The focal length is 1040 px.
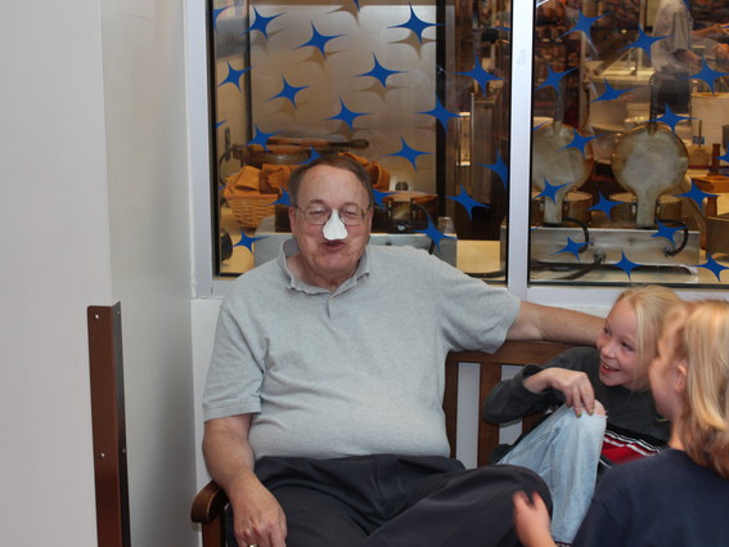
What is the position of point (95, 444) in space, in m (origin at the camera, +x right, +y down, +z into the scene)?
(-0.57, 0.36, 2.20)

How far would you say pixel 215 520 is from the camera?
87.4 inches

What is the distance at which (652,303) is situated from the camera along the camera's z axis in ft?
6.78

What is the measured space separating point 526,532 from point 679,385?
14.3 inches

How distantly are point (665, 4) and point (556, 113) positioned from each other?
1.21ft

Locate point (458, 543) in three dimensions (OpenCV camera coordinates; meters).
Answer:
(0.19, 0.53, 2.05)

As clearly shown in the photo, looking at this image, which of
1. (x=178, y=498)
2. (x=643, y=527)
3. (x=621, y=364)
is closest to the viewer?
(x=643, y=527)

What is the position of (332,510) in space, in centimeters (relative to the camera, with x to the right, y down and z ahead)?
(-7, 50, 218)

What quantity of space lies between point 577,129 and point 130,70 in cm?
110

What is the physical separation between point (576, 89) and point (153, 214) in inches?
42.2

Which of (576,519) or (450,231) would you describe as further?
(450,231)

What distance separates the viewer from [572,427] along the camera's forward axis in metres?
2.11

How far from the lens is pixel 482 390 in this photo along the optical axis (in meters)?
2.60

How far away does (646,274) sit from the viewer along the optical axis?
2675 mm

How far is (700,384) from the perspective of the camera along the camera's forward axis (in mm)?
1496

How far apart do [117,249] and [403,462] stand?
771 mm

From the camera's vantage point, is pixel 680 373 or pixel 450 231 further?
pixel 450 231

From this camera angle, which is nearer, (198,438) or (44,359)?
(44,359)

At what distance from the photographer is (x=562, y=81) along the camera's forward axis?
8.40 feet

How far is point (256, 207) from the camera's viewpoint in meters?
2.72

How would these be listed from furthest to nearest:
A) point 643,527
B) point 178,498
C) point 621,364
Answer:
point 178,498, point 621,364, point 643,527

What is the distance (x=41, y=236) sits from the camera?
2161 mm

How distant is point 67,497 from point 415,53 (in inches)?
52.7
